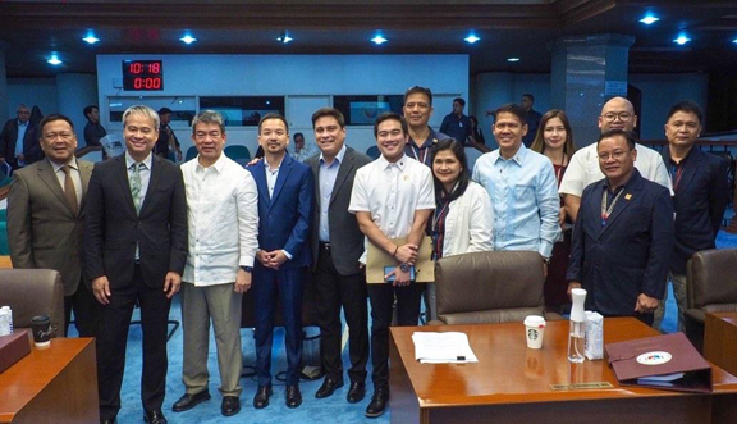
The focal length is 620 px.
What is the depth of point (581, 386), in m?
1.89
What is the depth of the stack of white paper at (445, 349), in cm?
219.3
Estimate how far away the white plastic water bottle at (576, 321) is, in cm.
213.7
